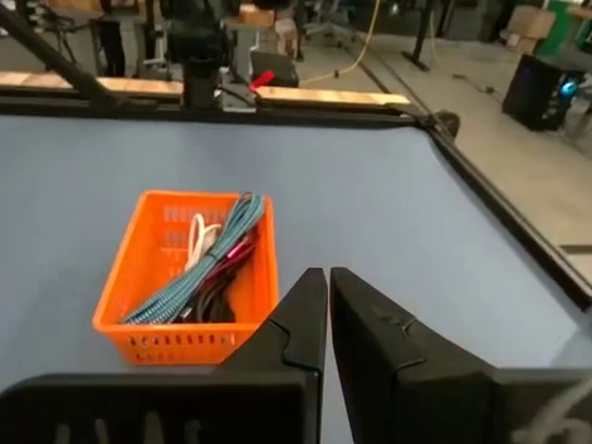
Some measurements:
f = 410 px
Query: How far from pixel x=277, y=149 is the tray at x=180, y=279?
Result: 30.7 cm
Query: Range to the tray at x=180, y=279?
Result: 30.2 cm
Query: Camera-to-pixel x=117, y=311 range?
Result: 27.1 cm
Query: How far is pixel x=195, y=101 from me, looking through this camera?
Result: 60.8 cm
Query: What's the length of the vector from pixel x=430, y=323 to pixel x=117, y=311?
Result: 24.2 cm
